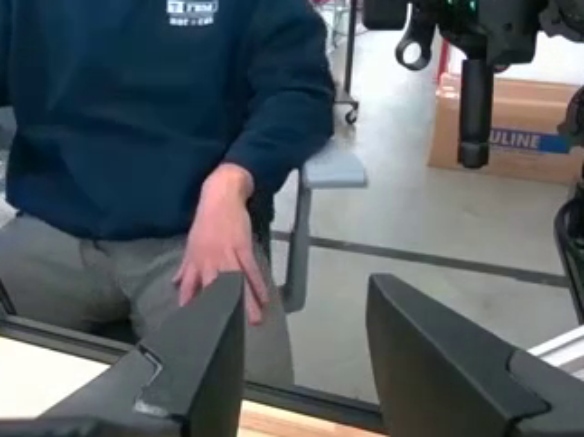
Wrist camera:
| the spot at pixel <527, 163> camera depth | 227.6cm |
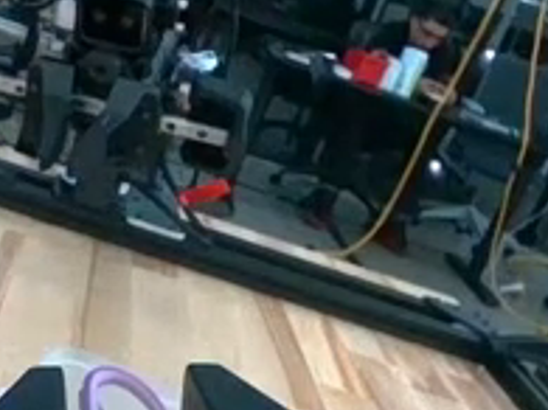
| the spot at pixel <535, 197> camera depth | 446.6cm |
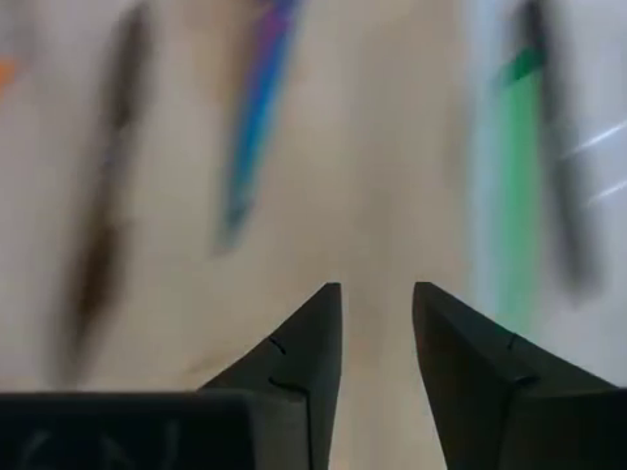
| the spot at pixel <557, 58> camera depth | 18.4cm |
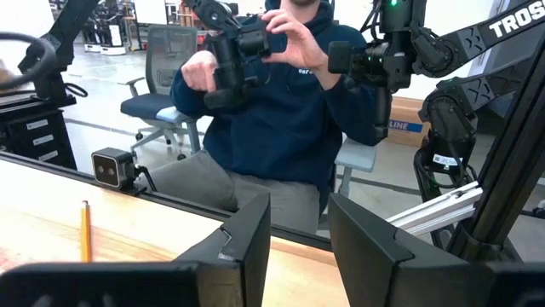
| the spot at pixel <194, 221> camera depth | 38.3cm |
